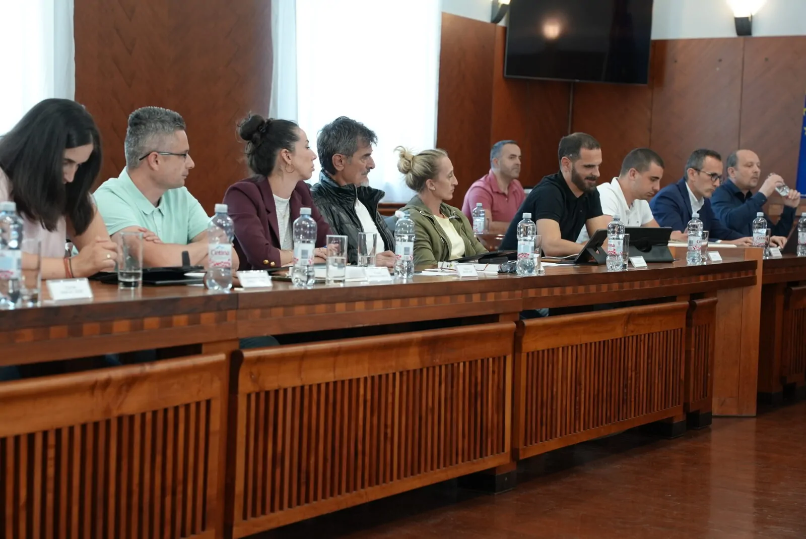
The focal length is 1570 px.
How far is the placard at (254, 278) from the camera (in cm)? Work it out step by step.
Edges: (238, 279), (271, 278)
True span ~ 8.8 cm
Apparent span = sqrt((271 - 238)**2 + (279 - 278)**2) = 33 px
Depth = focal length * true span / apparent span = 1570 * 8.8 / 33 = 418.7 cm
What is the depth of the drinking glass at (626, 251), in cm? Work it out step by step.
Edges: (626, 233), (624, 270)
True span ~ 14.7 cm
Apparent span = sqrt((626 - 624)**2 + (270 - 233)**2) = 37 px
Depth = focal length * true span / apparent span = 1570 * 14.7 / 37 = 623.8 cm
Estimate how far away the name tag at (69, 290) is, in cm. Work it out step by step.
Edges: (48, 290), (90, 287)
True span ~ 9.9 cm
Apparent span = sqrt((90 - 48)**2 + (290 - 287)**2) = 42 px
Depth = focal length * true span / apparent span = 1570 * 9.9 / 42 = 370.1 cm
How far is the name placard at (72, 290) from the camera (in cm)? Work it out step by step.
Edges: (48, 291), (90, 288)
True span ~ 9.8 cm
Apparent span = sqrt((90 - 48)**2 + (291 - 288)**2) = 42 px
Depth = focal length * true span / apparent span = 1570 * 9.8 / 42 = 366.3 cm
